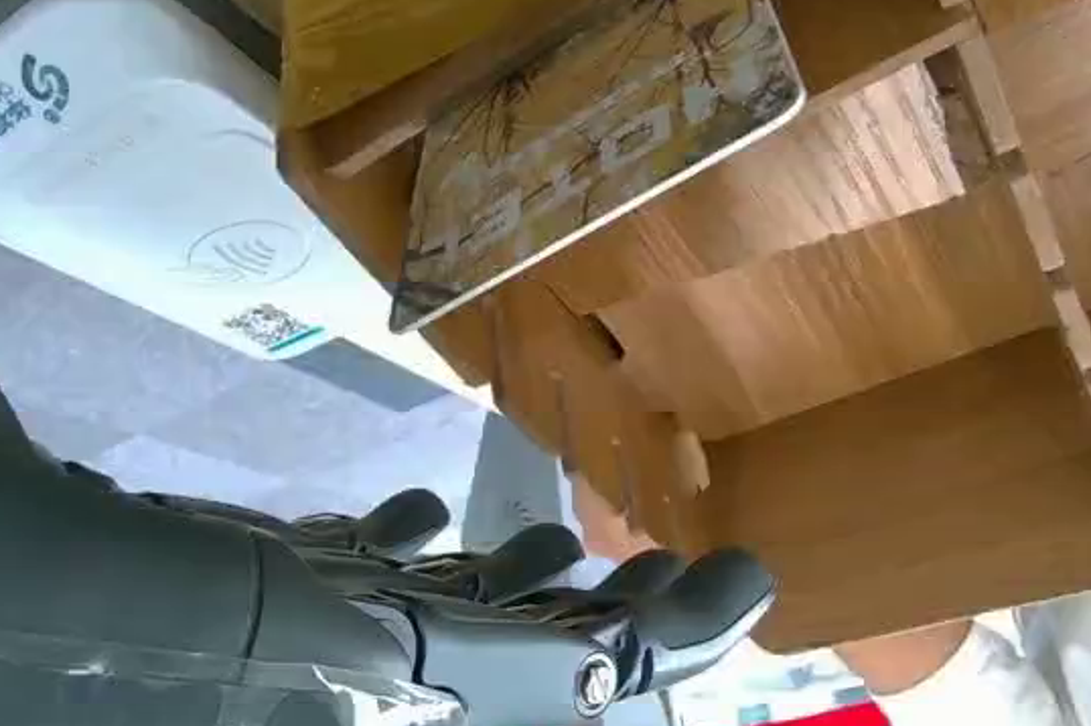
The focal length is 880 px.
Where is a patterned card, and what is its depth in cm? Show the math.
Pixel: (668, 82)
Edges: (410, 225), (775, 18)
Size in the image = √((775 - 410)² + (225 - 18)²) = 420 px
True size ≈ 5.3 cm
Depth = focal length · true size / size in the image = 880 · 5.3 / 420 = 11.1 cm
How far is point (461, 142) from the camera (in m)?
0.127
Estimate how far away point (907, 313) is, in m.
0.213
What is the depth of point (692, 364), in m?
0.235
